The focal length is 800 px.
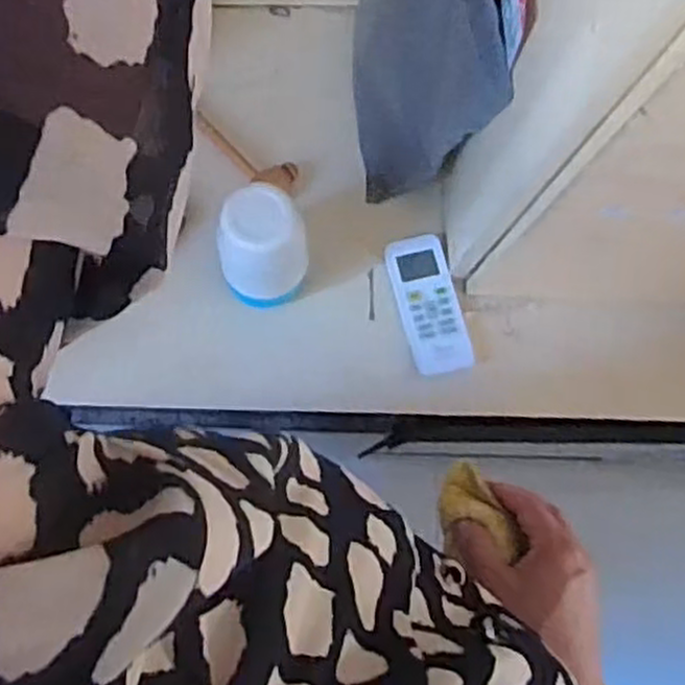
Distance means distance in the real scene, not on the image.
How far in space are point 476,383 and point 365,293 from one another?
0.136m

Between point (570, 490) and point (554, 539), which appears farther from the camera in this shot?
point (570, 490)

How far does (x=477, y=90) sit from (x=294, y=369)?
32.6 cm

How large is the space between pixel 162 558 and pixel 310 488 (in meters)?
0.160

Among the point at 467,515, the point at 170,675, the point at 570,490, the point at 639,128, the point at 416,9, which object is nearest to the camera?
the point at 170,675

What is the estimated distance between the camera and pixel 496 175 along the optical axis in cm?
63.1

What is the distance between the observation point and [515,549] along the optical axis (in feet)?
1.714

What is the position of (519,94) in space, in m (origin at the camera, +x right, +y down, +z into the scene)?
(0.123, -0.174, 0.553)

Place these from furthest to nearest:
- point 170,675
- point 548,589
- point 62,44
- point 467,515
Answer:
point 467,515, point 548,589, point 170,675, point 62,44

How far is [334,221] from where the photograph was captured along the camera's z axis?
86.6cm

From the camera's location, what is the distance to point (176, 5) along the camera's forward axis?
120mm

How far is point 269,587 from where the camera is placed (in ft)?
0.747

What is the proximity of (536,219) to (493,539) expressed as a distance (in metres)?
0.218

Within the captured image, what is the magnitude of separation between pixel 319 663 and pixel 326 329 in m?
0.571

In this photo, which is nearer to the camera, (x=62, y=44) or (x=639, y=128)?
(x=62, y=44)

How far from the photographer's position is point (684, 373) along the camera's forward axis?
79.1 cm

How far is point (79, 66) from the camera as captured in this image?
108mm

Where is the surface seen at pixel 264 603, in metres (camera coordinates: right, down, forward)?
(-0.022, 0.069, 0.223)

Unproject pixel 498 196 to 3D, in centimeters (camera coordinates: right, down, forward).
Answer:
(12.4, -11.8, 64.1)

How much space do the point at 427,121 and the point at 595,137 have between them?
23.9 centimetres

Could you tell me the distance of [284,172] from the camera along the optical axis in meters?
0.781

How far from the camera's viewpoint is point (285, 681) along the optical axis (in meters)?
0.213

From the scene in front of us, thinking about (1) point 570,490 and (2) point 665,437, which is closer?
(2) point 665,437
